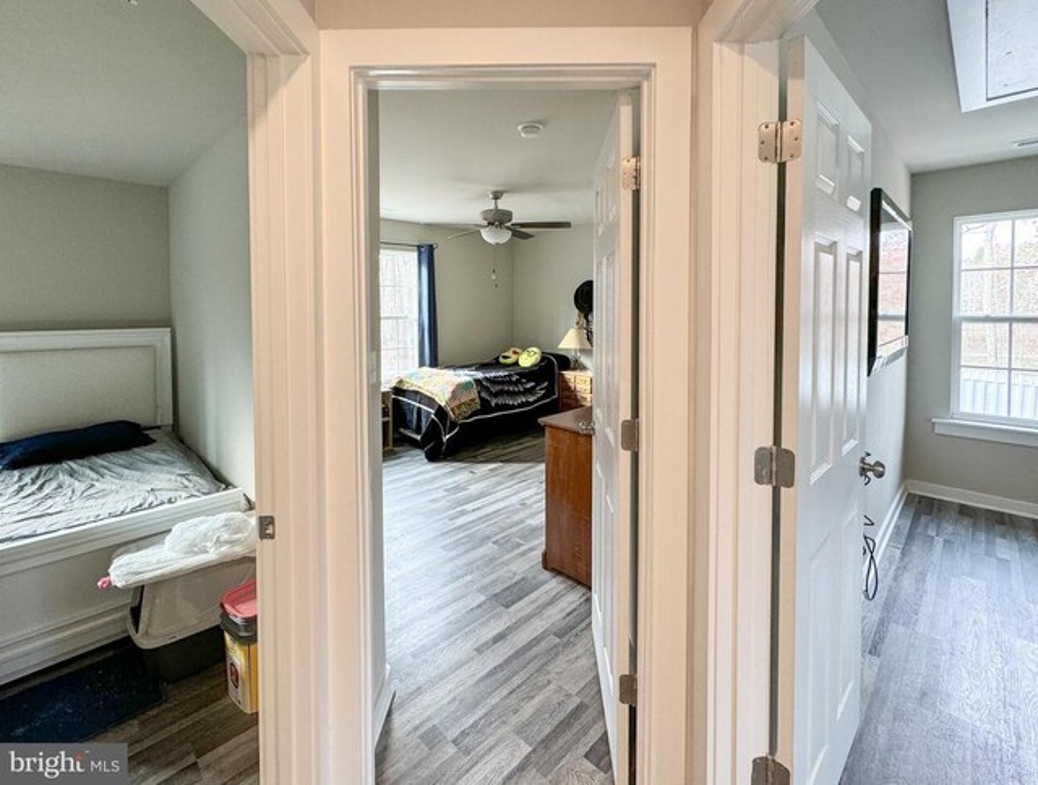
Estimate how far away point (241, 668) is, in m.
1.78
